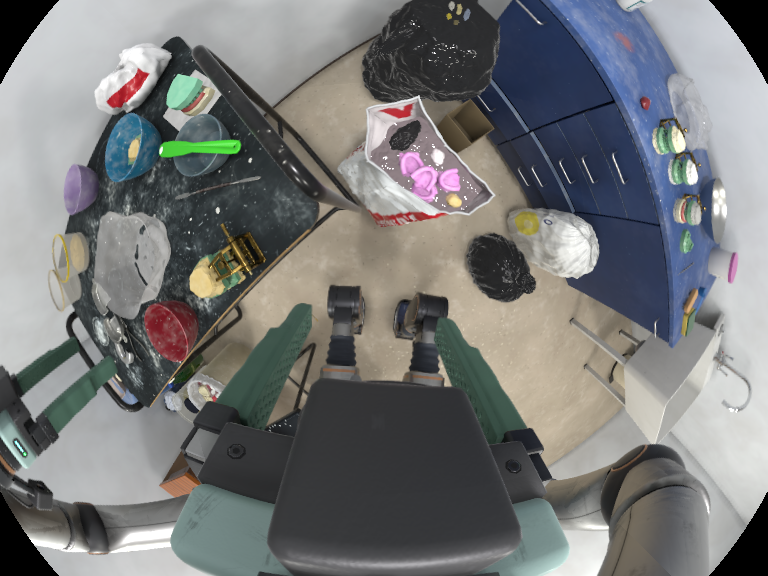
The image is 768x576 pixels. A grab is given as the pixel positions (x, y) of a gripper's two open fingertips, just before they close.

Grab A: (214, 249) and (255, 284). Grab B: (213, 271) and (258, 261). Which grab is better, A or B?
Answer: A

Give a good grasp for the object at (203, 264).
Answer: [[202, 248], [237, 281]]

